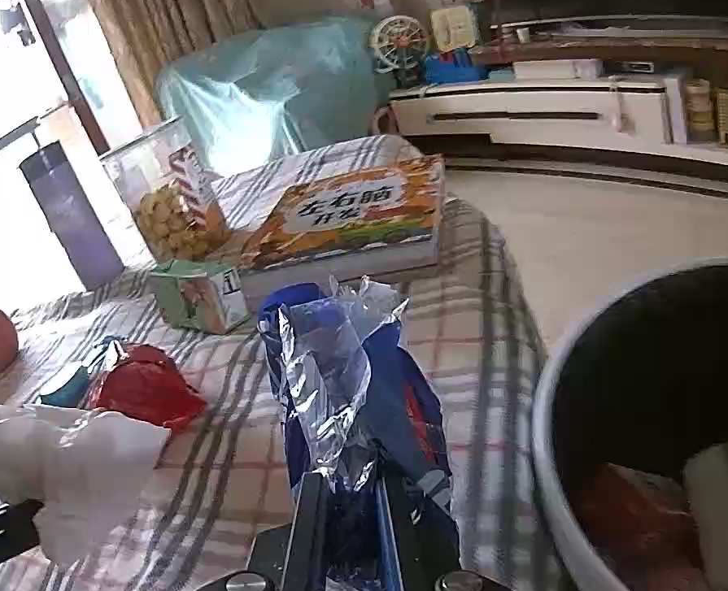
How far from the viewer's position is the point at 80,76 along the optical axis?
220.8cm

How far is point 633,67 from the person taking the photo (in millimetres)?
1341

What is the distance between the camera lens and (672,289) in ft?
0.695

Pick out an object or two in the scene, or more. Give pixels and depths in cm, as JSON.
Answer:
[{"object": "bin", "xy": [579, 533], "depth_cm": 12.7}, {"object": "blue wrapper", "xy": [359, 402], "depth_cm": 12.9}]

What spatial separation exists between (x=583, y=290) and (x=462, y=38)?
3.955ft

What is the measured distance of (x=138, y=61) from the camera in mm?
2176

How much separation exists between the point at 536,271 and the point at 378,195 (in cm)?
91.2

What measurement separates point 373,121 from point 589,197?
95.9 cm

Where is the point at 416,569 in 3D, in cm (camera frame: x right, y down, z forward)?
(1.0, 4.8, 7.9)

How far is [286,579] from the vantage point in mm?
74

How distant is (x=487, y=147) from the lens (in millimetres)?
1824

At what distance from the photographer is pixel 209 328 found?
36.1cm

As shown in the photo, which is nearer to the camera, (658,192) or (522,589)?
(522,589)

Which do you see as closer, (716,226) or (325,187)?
(325,187)

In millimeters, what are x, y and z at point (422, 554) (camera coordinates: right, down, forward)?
(11, 48, 83)

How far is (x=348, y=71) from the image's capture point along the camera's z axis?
1.933 metres

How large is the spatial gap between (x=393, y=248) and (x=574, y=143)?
1487 millimetres

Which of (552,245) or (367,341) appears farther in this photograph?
(552,245)
